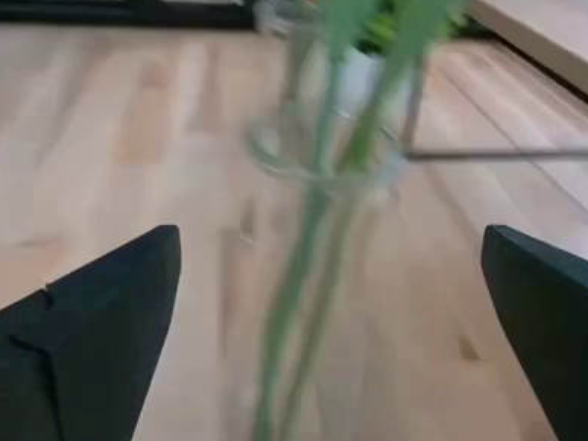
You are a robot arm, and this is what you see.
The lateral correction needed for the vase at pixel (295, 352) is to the left.
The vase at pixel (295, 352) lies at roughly 0.248 m from the camera.
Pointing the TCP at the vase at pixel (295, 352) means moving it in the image down.
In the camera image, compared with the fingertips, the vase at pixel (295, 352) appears lower.
